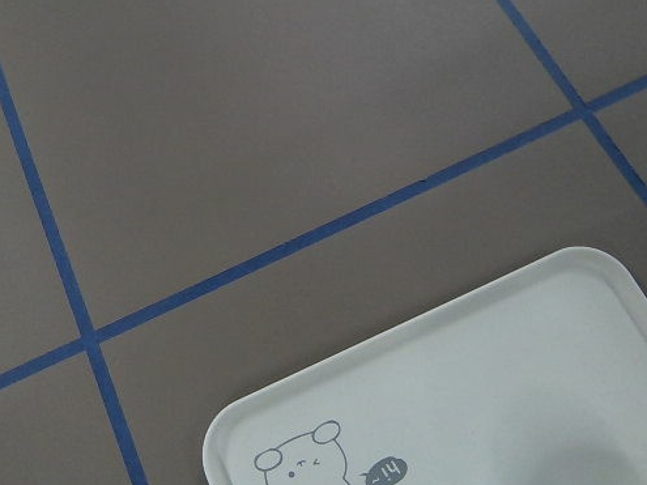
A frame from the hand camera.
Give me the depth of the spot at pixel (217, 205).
45.0 centimetres
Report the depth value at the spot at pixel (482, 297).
42.2 centimetres
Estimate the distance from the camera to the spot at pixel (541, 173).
45.3 centimetres
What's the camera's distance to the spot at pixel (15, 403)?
40.7 centimetres
